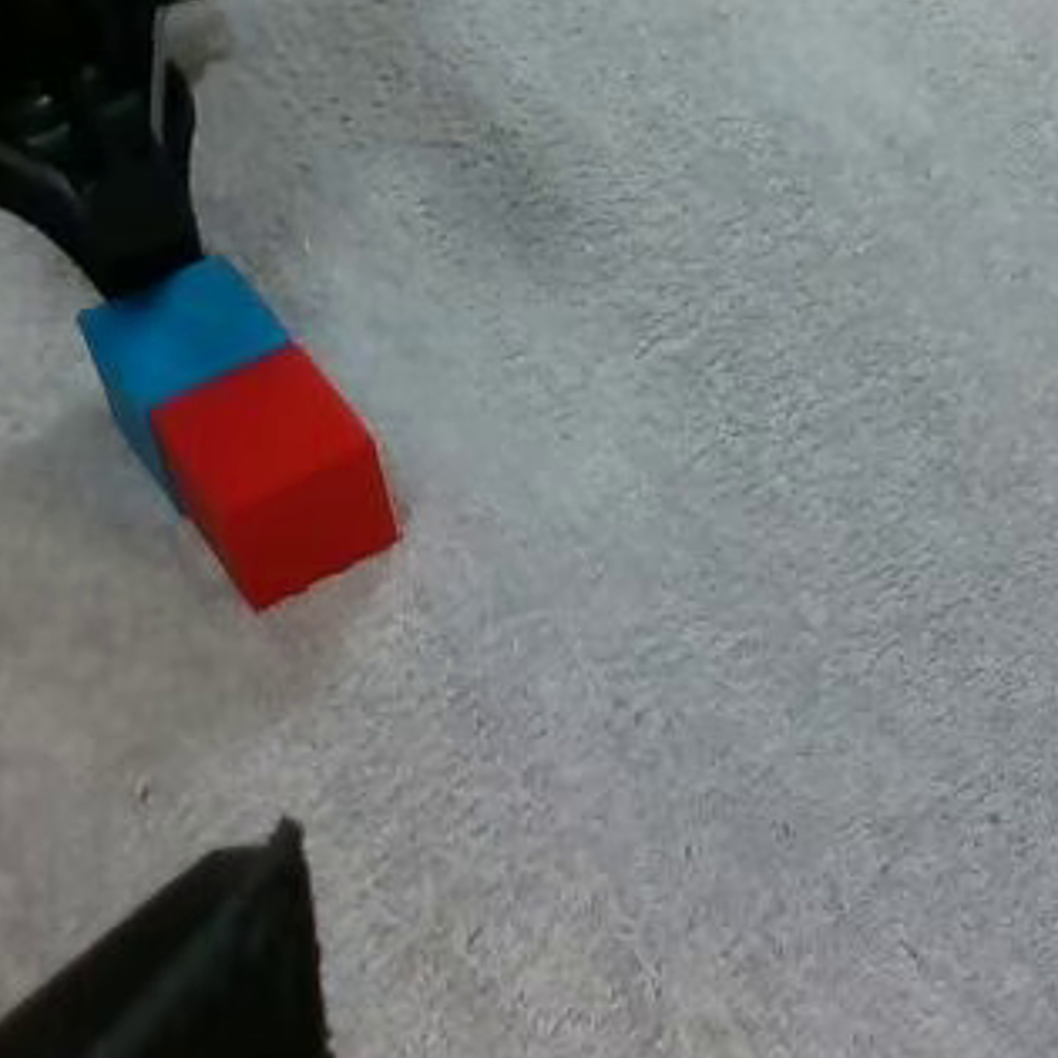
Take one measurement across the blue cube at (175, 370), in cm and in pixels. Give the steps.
Physical size ~ 4.4 cm
Opposite edges: (116, 415), (264, 304)
Size in pixels = sqrt((264 - 116)**2 + (415 - 304)**2) = 185 px
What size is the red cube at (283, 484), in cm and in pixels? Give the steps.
Physical size ~ 5.3 cm
Opposite edges: (229, 375), (328, 573)
Size in pixels = sqrt((328 - 229)**2 + (573 - 375)**2) = 221 px
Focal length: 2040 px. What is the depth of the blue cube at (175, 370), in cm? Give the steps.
Depth = focal length * physical size / size in pixels = 2040 * 4.4 / 185 = 48.5 cm
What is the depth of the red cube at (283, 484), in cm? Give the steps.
Depth = focal length * physical size / size in pixels = 2040 * 5.3 / 221 = 48.9 cm
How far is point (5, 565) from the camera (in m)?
0.50
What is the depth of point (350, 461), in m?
0.48
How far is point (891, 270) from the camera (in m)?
0.58
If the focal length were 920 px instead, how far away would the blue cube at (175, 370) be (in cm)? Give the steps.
Depth = focal length * physical size / size in pixels = 920 * 4.4 / 185 = 21.9 cm
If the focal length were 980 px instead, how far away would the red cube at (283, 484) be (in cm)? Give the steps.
Depth = focal length * physical size / size in pixels = 980 * 5.3 / 221 = 23.5 cm
